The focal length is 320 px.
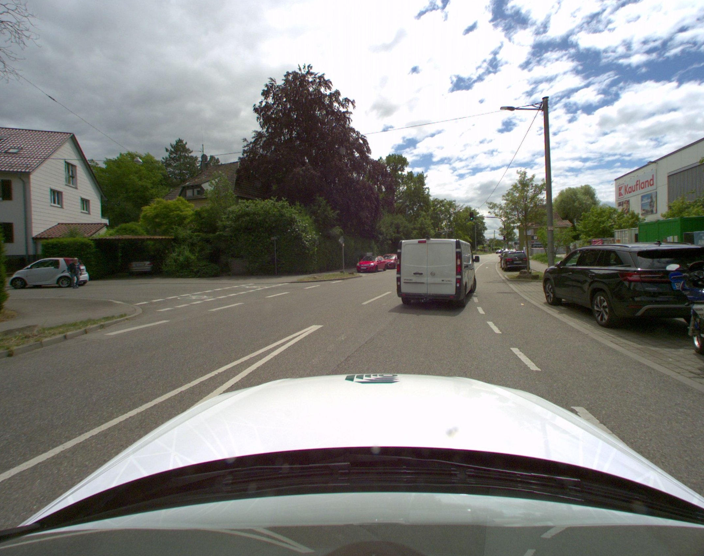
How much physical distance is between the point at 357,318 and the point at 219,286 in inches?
481

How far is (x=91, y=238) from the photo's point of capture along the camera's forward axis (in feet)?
77.6

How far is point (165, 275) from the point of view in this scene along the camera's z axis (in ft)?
72.4

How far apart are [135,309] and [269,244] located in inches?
521

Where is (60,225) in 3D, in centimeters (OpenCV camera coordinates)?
(-2257, -408, 2577)

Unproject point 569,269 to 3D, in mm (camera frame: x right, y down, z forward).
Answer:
(5335, -203, 7569)

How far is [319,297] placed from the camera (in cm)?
1154

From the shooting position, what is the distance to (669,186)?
33.0 m

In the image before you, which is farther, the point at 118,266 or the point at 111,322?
the point at 118,266

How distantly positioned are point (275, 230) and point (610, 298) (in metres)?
21.3

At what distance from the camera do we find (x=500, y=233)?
40966mm

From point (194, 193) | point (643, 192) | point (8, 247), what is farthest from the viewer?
point (643, 192)

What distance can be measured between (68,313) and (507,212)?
63.7 feet

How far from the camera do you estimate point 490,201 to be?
57.2 feet

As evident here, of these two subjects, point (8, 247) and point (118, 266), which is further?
point (118, 266)

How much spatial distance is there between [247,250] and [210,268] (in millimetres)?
2634

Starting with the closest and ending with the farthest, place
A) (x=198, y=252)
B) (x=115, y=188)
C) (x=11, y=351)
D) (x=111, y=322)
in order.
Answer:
(x=11, y=351) < (x=111, y=322) < (x=198, y=252) < (x=115, y=188)

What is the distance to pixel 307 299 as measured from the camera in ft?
37.7

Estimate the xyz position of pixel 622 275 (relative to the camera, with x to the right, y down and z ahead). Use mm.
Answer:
(4921, -57, 5586)

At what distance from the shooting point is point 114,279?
2079 centimetres

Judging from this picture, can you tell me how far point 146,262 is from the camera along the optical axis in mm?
22706

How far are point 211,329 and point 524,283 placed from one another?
13.2 meters

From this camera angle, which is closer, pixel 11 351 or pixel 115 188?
pixel 11 351
